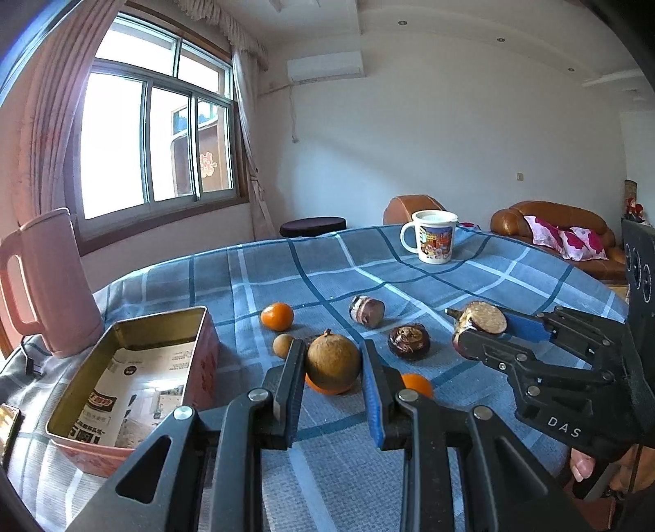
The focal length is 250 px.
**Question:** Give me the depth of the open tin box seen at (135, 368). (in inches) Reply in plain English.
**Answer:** The open tin box seen at (135, 368) sits 8.6 in from the camera.

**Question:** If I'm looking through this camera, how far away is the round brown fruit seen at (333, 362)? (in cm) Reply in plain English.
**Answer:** In this image, the depth of the round brown fruit seen at (333, 362) is roughly 10.0 cm.

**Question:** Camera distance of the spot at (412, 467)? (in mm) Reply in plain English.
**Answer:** The spot at (412, 467) has a depth from the camera of 50 mm.

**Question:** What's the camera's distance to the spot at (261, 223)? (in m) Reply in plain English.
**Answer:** Seen from the camera, the spot at (261, 223) lies at a depth of 2.473 m.

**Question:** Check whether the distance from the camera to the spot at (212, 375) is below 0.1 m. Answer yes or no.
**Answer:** no

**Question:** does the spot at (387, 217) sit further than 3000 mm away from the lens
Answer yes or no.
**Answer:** no

